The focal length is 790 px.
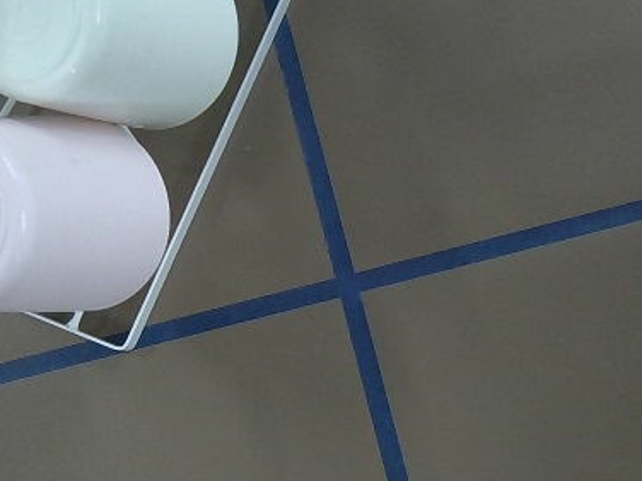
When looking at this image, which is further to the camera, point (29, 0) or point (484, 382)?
point (484, 382)

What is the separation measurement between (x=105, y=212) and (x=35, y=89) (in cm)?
4.4

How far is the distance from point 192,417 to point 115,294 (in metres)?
0.113

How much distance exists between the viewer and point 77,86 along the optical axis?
25.7 cm

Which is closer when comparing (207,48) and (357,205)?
(207,48)

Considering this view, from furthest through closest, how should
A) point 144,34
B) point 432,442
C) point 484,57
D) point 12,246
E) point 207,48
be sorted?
point 484,57
point 432,442
point 207,48
point 144,34
point 12,246

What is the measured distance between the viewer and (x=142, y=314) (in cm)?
38.7

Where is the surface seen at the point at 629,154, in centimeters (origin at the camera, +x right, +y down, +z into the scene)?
(15.3, -4.3, 39.8)

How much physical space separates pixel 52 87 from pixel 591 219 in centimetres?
26.2

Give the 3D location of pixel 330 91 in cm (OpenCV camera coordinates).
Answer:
(0.5, -7.5, 40.8)

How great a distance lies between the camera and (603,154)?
1.307 ft

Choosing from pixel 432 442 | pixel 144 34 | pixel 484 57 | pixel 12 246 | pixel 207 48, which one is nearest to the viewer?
pixel 12 246

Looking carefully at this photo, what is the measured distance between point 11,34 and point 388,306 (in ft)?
0.692

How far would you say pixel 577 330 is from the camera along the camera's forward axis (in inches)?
15.15

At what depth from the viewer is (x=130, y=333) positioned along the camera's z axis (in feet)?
1.260

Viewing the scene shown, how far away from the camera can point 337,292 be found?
392 millimetres

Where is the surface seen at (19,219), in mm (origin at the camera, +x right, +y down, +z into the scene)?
(-89, -6, 236)

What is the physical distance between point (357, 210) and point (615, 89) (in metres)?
0.143

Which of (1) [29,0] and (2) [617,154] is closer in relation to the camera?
(1) [29,0]

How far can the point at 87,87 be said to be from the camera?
26.0 centimetres

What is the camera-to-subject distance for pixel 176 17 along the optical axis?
279mm

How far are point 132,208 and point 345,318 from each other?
0.462ft

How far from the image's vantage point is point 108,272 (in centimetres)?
27.7
